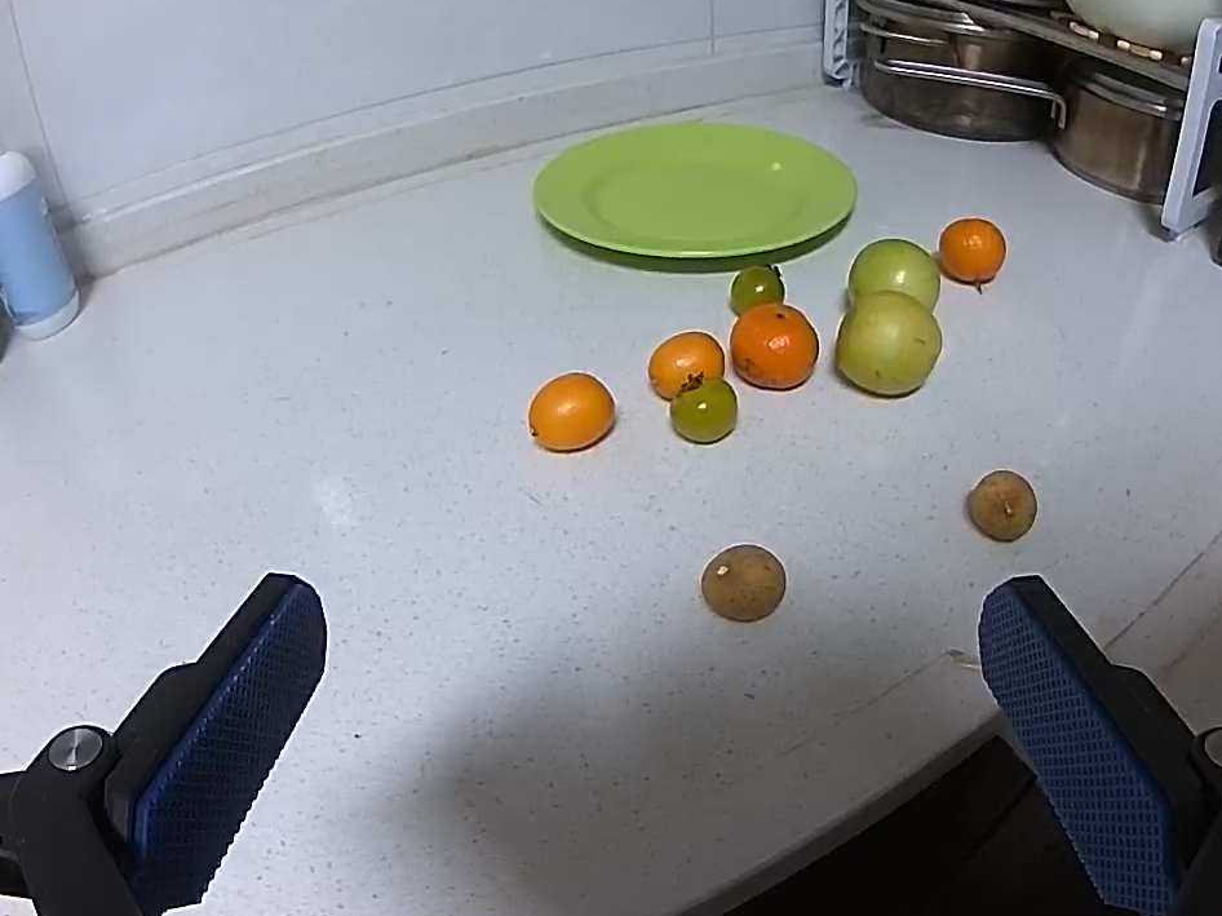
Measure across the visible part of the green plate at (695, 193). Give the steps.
Actual span ≈ 21.9 cm
Edge pixels: (532, 195), (857, 195)
Span in pixels = 857 - 532 = 325 px
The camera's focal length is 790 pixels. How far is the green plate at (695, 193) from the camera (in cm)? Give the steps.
Distance = focal length * actual span / span in pixels = 790 * 21.9 / 325 = 53.2 cm
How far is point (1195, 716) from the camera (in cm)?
21.5
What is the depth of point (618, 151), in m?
0.60
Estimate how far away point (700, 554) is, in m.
0.30
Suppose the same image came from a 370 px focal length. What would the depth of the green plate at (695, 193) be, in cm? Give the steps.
Distance = focal length * actual span / span in pixels = 370 * 21.9 / 325 = 24.9 cm
